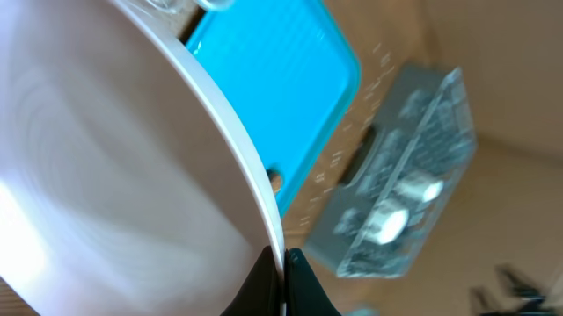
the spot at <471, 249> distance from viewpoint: 925 mm
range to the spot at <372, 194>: 592 mm
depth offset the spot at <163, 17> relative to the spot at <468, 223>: -665 mm
